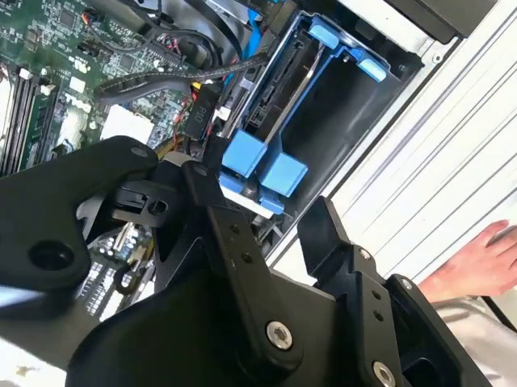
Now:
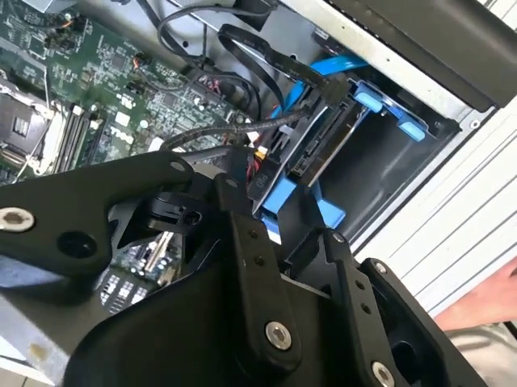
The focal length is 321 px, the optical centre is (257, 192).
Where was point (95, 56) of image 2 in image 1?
[41, 13]
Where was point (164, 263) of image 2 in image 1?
[133, 242]
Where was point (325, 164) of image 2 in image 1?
[284, 113]
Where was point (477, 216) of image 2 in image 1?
[452, 182]
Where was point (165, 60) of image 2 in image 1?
[119, 18]
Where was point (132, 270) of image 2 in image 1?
[101, 250]
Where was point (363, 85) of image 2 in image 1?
[317, 18]
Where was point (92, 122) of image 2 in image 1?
[42, 87]
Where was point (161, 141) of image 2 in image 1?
[121, 108]
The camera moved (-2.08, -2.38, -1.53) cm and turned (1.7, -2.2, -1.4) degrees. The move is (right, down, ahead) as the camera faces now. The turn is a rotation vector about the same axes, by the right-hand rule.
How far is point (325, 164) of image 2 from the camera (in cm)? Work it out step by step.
Match in image 1: (284, 113)
Lens distortion: small
Corrected for the turn = (284, 113) rotated by (-1.7, 2.2, 1.4) degrees = (298, 124)
Shift in y = 124 − 164 = -40 px
Pixels from centre = 124 − 192 = -68 px
Depth = (focal length × move down − pixels from centre × move ahead) / shift = (321 × (-2.38) − (-68) × (-1.53)) / (-40) = (-763.98 − 104.04) / (-40) = -868.02 / (-40) = 21.7 cm
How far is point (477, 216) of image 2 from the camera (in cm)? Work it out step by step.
Match in image 1: (452, 182)
Lens distortion: small
Corrected for the turn = (452, 182) rotated by (-1.7, 2.2, 1.4) degrees = (469, 196)
Shift in y = 196 − 216 = -20 px
Pixels from centre = 196 − 192 = 4 px
Depth = (focal length × move down − pixels from centre × move ahead) / shift = (321 × (-2.38) − 4 × (-1.53)) / (-20) = (-763.98 − (-6.12)) / (-20) = -757.86 / (-20) = 37.9 cm
